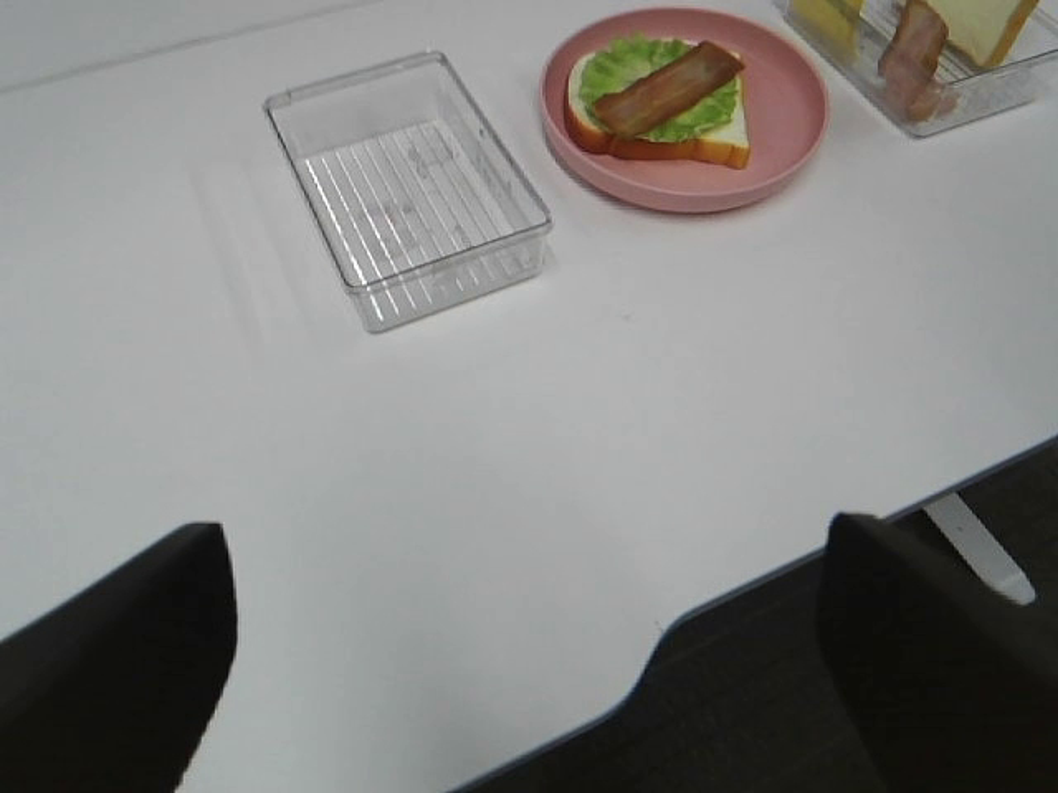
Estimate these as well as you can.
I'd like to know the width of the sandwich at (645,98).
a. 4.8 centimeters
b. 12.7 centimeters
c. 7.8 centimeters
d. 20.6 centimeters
b

